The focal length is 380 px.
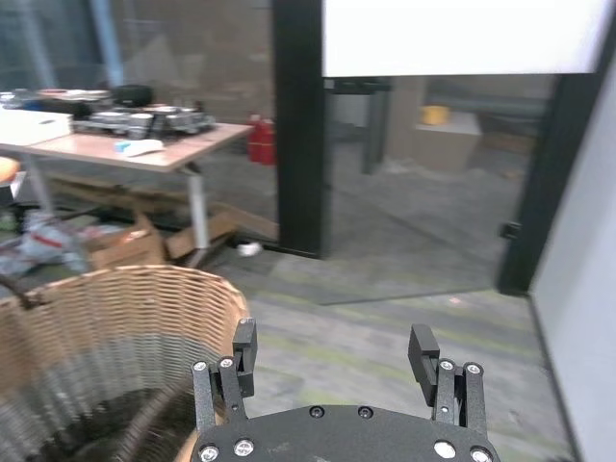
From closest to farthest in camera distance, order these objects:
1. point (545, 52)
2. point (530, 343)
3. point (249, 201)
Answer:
point (545, 52), point (530, 343), point (249, 201)

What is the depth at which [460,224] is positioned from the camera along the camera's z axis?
1.75 metres

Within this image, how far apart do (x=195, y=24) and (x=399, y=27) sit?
1.04 metres

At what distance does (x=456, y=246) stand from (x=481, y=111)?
63.4 centimetres

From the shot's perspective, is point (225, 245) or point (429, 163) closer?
point (429, 163)

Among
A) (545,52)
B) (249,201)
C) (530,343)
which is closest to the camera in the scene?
(545,52)

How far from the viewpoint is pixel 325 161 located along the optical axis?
181.0 centimetres

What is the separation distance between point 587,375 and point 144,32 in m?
2.38

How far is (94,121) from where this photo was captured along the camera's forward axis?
5.695 ft

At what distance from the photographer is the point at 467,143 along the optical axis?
5.156 feet

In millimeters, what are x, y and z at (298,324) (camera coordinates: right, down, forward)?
(-41, 414, 1715)

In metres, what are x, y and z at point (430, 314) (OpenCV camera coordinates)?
(0.573, 0.379, 1.770)

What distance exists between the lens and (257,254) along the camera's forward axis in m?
2.22

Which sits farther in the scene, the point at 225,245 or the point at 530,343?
the point at 225,245

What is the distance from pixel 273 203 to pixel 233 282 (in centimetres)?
49.7

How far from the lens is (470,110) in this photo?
151.1 centimetres

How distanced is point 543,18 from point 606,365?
1068 mm

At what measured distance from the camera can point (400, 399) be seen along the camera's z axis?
136.6 cm

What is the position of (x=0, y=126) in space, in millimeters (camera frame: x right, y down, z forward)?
(-1383, -479, 1690)

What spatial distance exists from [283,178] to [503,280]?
3.888ft

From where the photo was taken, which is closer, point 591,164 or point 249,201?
point 591,164

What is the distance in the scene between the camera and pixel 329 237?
6.682 ft

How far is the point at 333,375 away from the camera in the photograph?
146.7 cm
